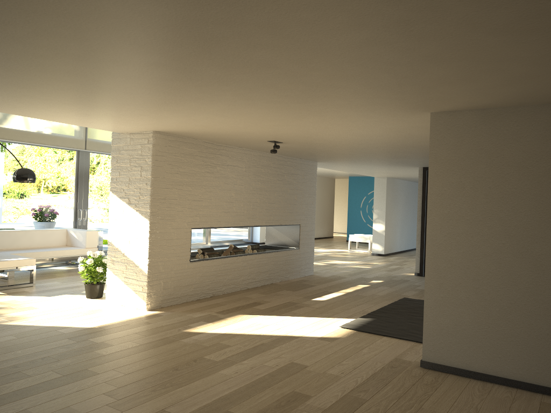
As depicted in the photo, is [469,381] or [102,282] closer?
[469,381]

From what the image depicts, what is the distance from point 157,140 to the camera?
5213 millimetres

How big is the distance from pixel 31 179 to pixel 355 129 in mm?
4354

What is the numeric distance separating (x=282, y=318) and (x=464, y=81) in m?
3.17

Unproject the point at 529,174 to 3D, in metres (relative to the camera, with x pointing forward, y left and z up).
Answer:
(3.27, -1.74, 0.18)

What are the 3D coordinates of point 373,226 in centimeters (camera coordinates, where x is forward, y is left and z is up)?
(1187, -244, -66)

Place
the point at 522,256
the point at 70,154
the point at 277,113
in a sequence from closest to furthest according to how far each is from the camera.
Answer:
the point at 522,256, the point at 277,113, the point at 70,154

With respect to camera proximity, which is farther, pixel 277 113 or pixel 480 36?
pixel 277 113

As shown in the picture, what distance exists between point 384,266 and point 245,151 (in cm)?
463

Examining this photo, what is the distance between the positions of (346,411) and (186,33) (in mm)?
2259

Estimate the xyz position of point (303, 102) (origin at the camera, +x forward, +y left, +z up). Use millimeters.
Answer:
(3457, -205, 710)

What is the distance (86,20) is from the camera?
1994 millimetres

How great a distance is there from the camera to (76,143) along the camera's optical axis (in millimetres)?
8859

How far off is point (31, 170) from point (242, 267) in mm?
3090

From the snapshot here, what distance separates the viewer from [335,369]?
353 centimetres

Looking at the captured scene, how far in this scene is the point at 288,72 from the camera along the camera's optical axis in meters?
2.68

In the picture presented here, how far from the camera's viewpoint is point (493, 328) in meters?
3.37

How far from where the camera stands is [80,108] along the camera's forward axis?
13.1ft

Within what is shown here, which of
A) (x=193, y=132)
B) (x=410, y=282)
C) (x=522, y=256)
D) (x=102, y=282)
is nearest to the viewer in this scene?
(x=522, y=256)

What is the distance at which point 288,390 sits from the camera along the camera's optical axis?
310 cm

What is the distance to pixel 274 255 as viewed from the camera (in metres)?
7.21

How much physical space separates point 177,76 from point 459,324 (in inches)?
103

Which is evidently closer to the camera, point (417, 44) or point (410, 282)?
point (417, 44)
